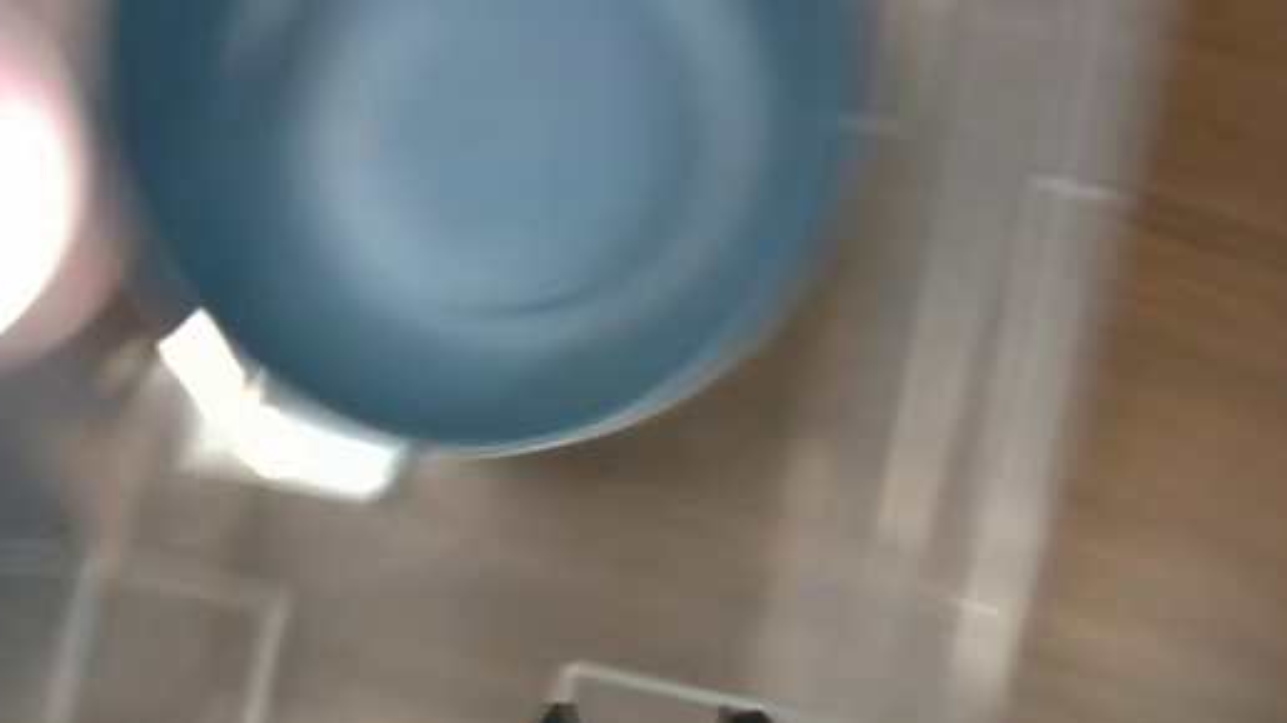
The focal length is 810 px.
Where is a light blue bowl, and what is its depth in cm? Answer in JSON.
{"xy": [487, 195], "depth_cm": 25.5}
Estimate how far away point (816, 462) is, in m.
0.28
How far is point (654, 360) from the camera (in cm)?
22.7
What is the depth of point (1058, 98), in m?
0.28
